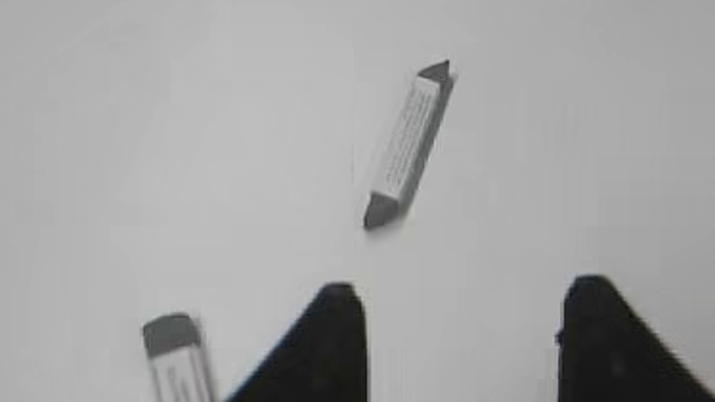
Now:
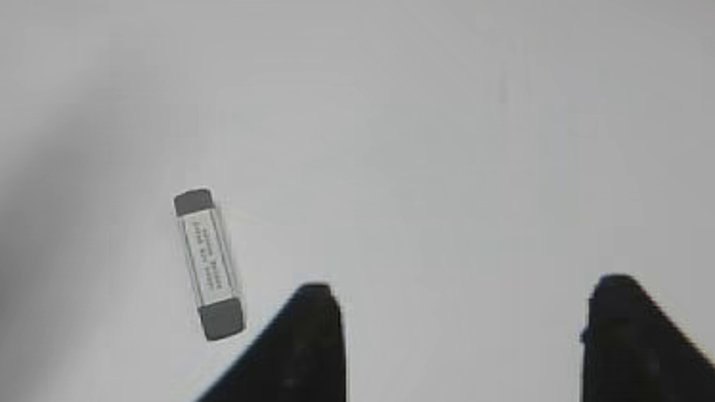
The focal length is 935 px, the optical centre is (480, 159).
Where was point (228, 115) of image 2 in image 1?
[204, 174]
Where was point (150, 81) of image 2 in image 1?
[95, 112]
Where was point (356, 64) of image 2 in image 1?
[377, 89]
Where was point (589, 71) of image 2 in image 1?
[687, 113]
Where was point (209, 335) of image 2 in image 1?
out of view
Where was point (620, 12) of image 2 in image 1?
out of view
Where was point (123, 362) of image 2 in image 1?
out of view
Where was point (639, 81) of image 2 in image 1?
out of view
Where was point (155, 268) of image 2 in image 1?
out of view
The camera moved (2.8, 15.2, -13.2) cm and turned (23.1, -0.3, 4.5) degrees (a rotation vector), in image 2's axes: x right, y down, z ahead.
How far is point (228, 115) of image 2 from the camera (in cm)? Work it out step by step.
In image 1: (204, 174)
Lens distortion: small
With the camera's turn undone = (204, 174) rotated by (-23.1, 0.3, -4.5) degrees = (200, 600)
Disparity in y = 600 - 115 = 485 px
Pixels from centre = 600 - 159 = 441 px
Depth = (focal length × move down - pixels from centre × move ahead) / disparity = (935 × 15.2 - 441 × (-13.2)) / 485 = (14212 - (-5821.2)) / 485 = 20033.2 / 485 = 41.3 cm
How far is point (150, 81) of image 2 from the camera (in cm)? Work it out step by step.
In image 1: (95, 112)
Lens distortion: small
With the camera's turn undone = (95, 112) rotated by (-23.1, 0.3, -4.5) degrees = (87, 536)
Disparity in y = 536 - 81 = 455 px
Pixels from centre = 536 - 159 = 377 px
Depth = (focal length × move down - pixels from centre × move ahead) / disparity = (935 × 15.2 - 377 × (-13.2)) / 455 = (14212 - (-4976.4)) / 455 = 19188.4 / 455 = 42.2 cm
